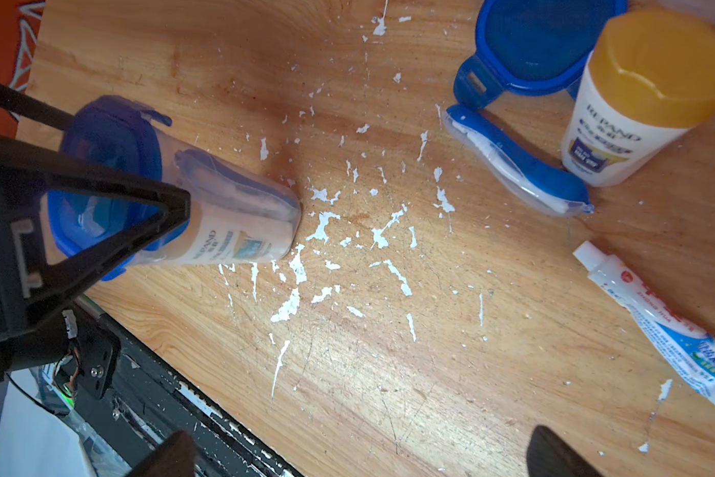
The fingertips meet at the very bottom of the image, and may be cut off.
wrist frame vert delta from the tool axis to the loose lid - up 4in
TCP lateral offset to the loose lid - right 5in
the yellow-capped bottle left-right offset from the gripper axis - right 4in
fingertip-to-tube distance - 7in
claw alignment to the toothbrush - right 4in, up 1in
